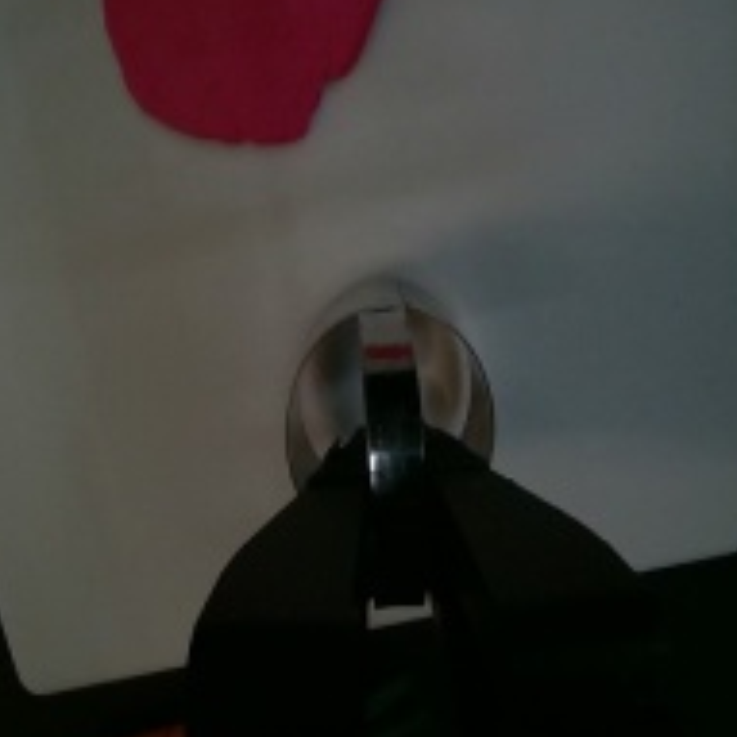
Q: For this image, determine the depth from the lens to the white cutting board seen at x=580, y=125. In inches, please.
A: Approximately 7.5 inches.
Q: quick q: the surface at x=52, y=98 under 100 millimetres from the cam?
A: Nope.
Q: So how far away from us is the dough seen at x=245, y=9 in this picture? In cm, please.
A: Depth: 18.2 centimetres.
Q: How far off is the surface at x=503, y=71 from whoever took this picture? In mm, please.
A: Depth: 189 millimetres.
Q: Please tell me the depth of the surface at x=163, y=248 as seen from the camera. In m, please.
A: Roughly 0.198 metres.
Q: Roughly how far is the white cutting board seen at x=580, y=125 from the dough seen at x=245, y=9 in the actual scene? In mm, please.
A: The distance is about 107 millimetres.
